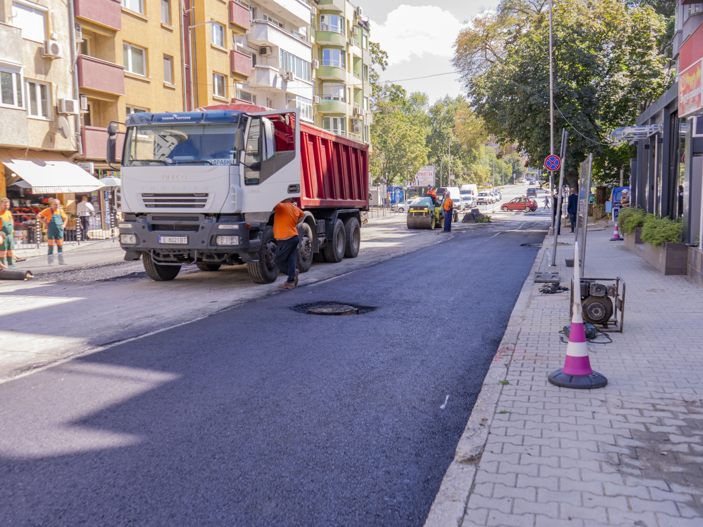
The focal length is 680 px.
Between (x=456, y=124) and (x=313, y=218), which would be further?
(x=456, y=124)

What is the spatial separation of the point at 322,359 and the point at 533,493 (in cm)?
351

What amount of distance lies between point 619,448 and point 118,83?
27603mm

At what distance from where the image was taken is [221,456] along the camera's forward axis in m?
4.29

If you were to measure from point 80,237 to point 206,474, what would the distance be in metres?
23.7

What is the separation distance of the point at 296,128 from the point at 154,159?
118 inches

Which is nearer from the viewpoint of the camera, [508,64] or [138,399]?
[138,399]

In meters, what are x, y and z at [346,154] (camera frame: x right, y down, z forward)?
(-0.12, -2.84, 17.62)

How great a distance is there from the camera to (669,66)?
3765 centimetres

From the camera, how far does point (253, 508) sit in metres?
3.56

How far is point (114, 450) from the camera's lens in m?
4.41

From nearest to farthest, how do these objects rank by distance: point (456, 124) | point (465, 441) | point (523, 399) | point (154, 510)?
1. point (154, 510)
2. point (465, 441)
3. point (523, 399)
4. point (456, 124)

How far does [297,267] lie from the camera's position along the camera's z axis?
1406cm

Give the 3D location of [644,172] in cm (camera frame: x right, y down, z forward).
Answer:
(901, -280, 2077)

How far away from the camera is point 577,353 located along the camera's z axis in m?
5.64

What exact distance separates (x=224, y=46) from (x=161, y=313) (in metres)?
30.5

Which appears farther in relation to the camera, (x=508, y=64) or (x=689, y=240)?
(x=508, y=64)

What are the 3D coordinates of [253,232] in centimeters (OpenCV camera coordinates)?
(-175, -56, 1210)

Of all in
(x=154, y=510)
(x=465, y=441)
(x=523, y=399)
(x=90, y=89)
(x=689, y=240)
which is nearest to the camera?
(x=154, y=510)

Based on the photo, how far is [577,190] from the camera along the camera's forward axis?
35.2 meters

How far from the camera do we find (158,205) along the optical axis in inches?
466

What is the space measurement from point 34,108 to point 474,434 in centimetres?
2447

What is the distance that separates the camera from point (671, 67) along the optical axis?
38430mm
